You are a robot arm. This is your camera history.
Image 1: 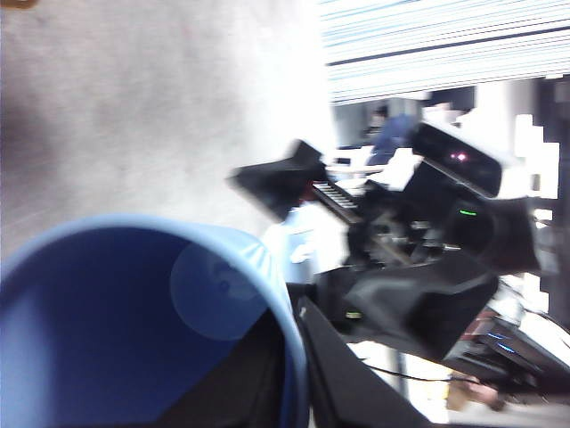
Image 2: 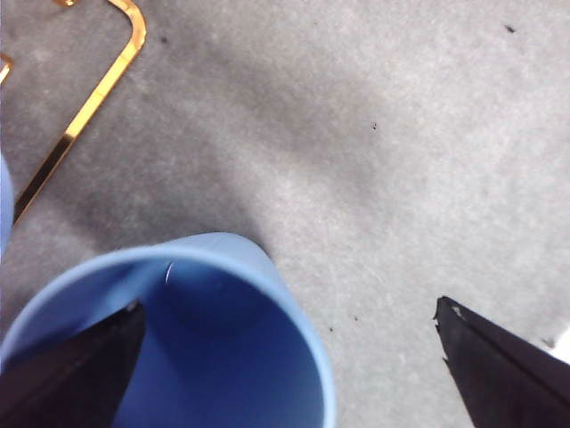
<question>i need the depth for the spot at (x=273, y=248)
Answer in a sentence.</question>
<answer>The spot at (x=273, y=248) has a depth from the camera of 205 mm.</answer>
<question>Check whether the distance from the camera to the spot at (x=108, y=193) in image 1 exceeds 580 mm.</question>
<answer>no</answer>
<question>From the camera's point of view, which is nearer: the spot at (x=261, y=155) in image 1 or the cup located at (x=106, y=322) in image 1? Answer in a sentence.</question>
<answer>Between the cup located at (x=106, y=322) in image 1 and the spot at (x=261, y=155) in image 1, the nearer to the camera turns out to be the cup located at (x=106, y=322) in image 1.</answer>
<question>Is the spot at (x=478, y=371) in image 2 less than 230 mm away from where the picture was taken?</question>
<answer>yes</answer>
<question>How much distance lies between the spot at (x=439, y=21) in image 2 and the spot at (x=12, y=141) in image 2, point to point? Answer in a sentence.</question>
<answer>The actual distance between the spot at (x=439, y=21) in image 2 and the spot at (x=12, y=141) in image 2 is close to 213 mm.</answer>
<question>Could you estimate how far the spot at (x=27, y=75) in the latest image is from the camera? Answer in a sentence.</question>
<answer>In camera coordinates, the spot at (x=27, y=75) in the latest image has a depth of 192 mm.</answer>
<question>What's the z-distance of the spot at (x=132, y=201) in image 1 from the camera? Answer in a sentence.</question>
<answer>The camera sees the spot at (x=132, y=201) in image 1 at a depth of 320 mm.</answer>
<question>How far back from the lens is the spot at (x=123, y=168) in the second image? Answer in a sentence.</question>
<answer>The spot at (x=123, y=168) in the second image sits 198 mm from the camera.</answer>
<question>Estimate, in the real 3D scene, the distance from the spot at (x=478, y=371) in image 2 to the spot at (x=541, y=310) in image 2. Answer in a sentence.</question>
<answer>A string stretched from the spot at (x=478, y=371) in image 2 to the spot at (x=541, y=310) in image 2 would measure 145 mm.</answer>
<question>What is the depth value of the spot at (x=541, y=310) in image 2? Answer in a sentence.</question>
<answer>The spot at (x=541, y=310) in image 2 is at a depth of 214 mm.</answer>
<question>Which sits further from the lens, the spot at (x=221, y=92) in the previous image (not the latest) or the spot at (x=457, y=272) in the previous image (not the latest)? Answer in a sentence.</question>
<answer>As for the spot at (x=457, y=272) in the previous image (not the latest) and the spot at (x=221, y=92) in the previous image (not the latest), the farther away is the spot at (x=221, y=92) in the previous image (not the latest).</answer>
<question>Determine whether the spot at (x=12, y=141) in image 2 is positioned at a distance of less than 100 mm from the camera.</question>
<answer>no</answer>
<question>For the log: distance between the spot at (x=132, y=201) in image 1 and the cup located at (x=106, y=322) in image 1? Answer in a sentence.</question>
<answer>Taking depth into account, the spot at (x=132, y=201) in image 1 and the cup located at (x=106, y=322) in image 1 are 195 mm apart.</answer>
